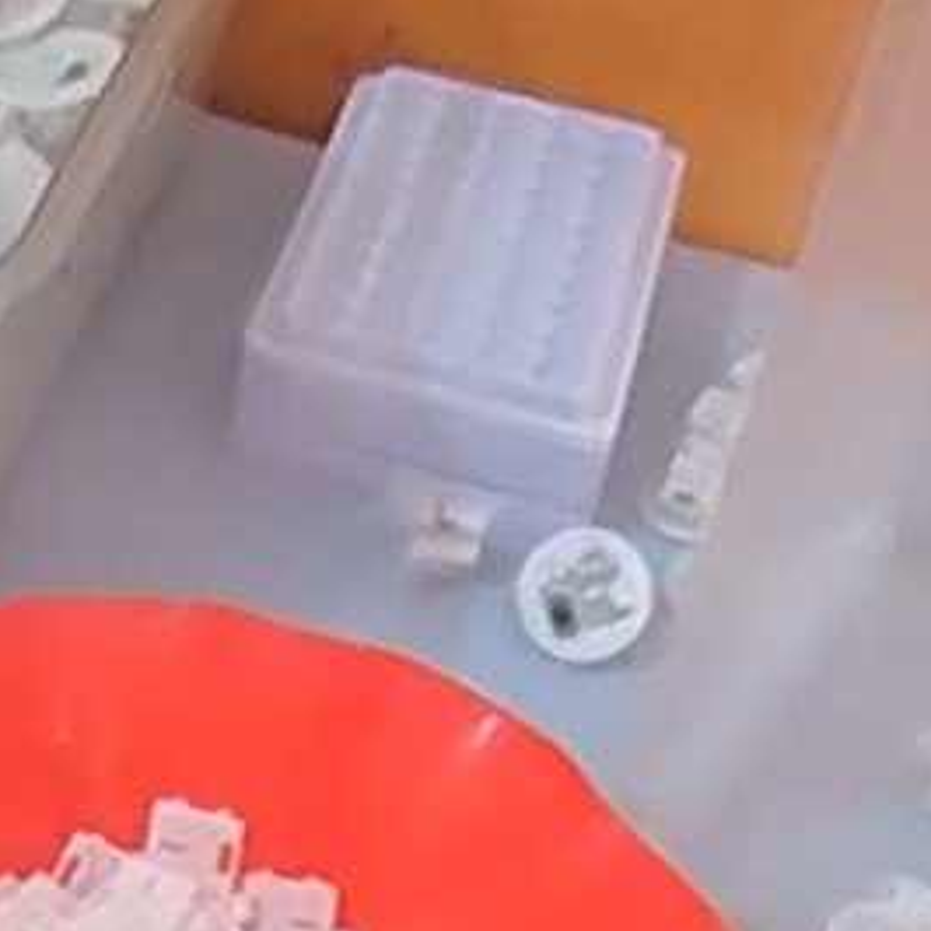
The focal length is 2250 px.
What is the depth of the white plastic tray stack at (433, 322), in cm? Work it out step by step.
Opposite edges: (483, 86), (382, 488)
Real size ~ 11.3 cm
Size in pixels = sqrt((483 - 382)**2 + (488 - 86)**2) = 414 px
Depth = focal length * real size / size in pixels = 2250 * 11.3 / 414 = 61.4 cm
